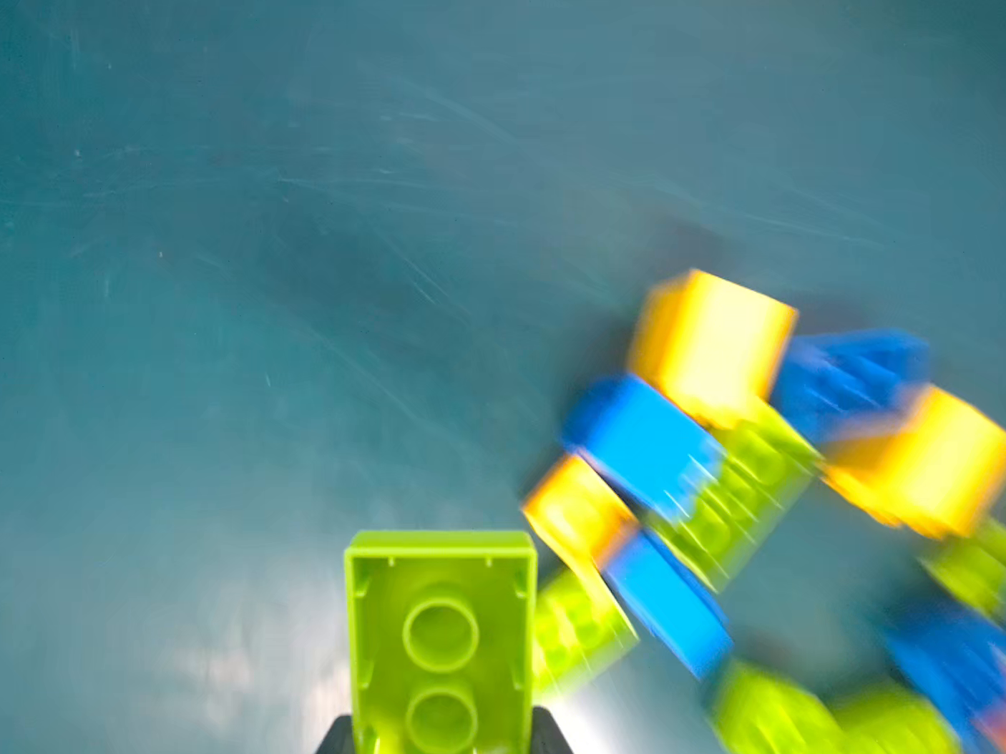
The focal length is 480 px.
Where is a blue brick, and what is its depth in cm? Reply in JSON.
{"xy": [637, 438], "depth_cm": 17.4}
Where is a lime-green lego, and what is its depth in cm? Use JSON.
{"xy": [441, 589], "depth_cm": 8.3}
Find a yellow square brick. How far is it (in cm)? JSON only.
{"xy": [713, 330], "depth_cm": 17.3}
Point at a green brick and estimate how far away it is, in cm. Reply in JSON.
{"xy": [584, 632], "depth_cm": 20.1}
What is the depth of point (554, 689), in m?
0.214
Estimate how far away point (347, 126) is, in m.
0.183
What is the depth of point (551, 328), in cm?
20.0
